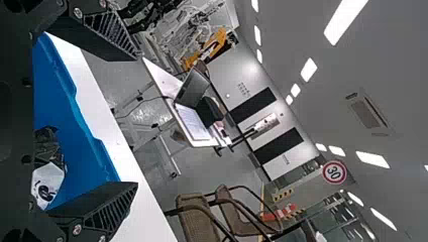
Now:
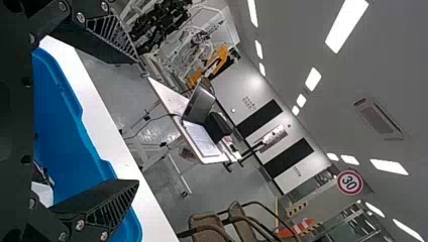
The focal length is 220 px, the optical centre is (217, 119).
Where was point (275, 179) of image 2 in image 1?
[263, 166]
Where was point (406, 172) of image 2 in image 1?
[388, 166]
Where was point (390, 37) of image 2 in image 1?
[387, 33]
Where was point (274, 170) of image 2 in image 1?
[263, 157]
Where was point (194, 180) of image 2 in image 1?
[184, 162]
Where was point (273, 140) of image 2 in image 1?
[264, 128]
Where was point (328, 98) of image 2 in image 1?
[322, 89]
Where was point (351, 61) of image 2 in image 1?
[347, 54]
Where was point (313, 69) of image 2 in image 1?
[309, 59]
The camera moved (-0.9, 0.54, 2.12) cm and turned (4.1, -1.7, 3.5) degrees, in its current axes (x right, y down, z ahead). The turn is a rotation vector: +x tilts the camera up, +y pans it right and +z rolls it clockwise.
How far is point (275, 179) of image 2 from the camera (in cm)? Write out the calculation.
In image 1: (263, 166)
Lens distortion: small
Without the rotation = (263, 166) rotated by (-4.1, 1.7, -3.5) degrees = (274, 180)
Disparity in x = 274 - 275 = -1 px, too small to triangulate
Depth by eye ≈ 901.4 cm
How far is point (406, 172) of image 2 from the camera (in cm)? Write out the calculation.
In image 1: (388, 166)
Lens distortion: small
Without the rotation = (388, 166) rotated by (-4.1, 1.7, -3.5) degrees = (405, 173)
Disparity in x = 405 - 406 = -1 px, too small to triangulate
Depth by eye ≈ 399.4 cm
